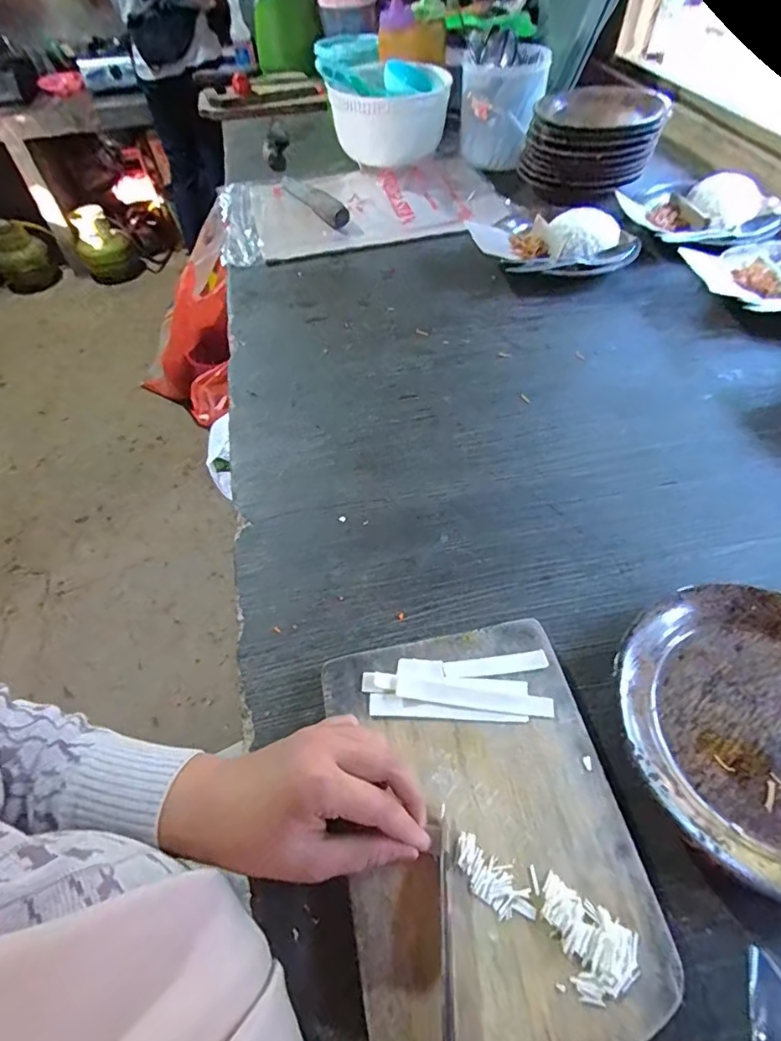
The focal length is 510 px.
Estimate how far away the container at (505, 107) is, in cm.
85.7
